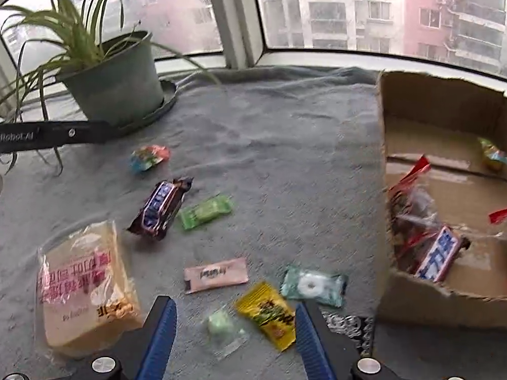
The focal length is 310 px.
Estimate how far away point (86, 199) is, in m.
0.341
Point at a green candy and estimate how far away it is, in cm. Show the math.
Location: (215, 206)
Edge pixels: (180, 221), (230, 201)
Size in pixels = √((230 − 180)² + (221 − 201)²) = 54 px
True size ≈ 5.0 cm
Distance from the camera = focal length × true size ÷ size in pixels = 310 × 5.0 ÷ 54 = 28.7 cm
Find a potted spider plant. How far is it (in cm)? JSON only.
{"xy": [111, 76], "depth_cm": 34.6}
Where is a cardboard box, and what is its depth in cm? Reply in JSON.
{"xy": [437, 117], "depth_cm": 28.9}
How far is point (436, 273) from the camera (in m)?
0.174
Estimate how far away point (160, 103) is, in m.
0.434
